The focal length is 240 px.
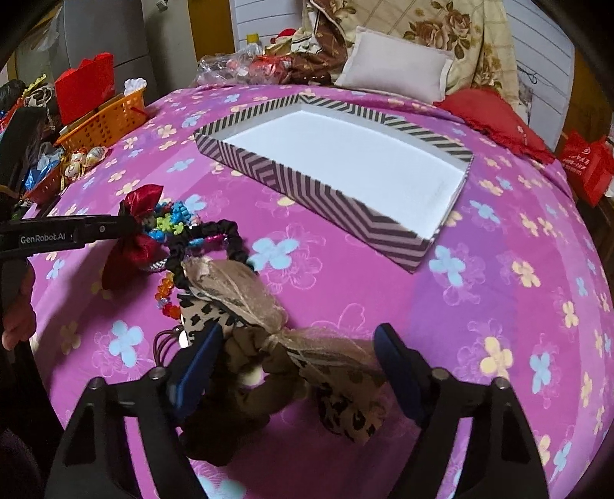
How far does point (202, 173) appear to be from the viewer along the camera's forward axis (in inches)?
10.44

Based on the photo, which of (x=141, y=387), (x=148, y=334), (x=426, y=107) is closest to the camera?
(x=141, y=387)

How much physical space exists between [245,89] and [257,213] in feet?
2.215

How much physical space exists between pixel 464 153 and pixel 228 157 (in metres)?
0.311

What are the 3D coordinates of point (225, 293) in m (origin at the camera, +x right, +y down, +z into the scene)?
(-0.038, 0.017, 0.120)

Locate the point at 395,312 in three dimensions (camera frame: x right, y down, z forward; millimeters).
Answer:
(67, 33, 145)

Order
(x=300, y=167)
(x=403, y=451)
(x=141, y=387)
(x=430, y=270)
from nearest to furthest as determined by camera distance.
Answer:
1. (x=141, y=387)
2. (x=403, y=451)
3. (x=430, y=270)
4. (x=300, y=167)

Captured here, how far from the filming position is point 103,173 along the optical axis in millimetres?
333

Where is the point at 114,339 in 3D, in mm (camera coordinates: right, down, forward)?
(-145, 61, 138)

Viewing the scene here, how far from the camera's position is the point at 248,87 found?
0.628 metres

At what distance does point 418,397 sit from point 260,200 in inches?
8.08

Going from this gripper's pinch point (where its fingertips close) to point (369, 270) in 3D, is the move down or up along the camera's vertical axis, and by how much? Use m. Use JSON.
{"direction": "up", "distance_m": 0.031}

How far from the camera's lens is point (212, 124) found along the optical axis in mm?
292

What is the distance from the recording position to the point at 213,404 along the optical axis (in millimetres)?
102

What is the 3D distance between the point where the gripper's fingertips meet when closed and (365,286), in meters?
0.059

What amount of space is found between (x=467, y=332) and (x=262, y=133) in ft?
1.191

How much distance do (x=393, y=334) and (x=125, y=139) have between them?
29.00 inches

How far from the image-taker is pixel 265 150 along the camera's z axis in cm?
28.6

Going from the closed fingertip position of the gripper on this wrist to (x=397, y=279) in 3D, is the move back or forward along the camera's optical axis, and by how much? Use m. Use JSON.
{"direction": "forward", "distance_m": 0.031}

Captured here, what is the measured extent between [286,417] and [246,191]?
8.10 inches

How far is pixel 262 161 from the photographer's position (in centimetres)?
20.4

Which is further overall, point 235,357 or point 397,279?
point 397,279

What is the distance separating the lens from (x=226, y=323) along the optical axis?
5.04 inches

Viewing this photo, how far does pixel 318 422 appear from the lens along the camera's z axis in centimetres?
10.7

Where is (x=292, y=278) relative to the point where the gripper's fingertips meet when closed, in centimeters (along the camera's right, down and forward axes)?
(-0.4, -2.5, 3.7)

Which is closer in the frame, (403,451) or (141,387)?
(141,387)

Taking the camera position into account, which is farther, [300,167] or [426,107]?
[426,107]
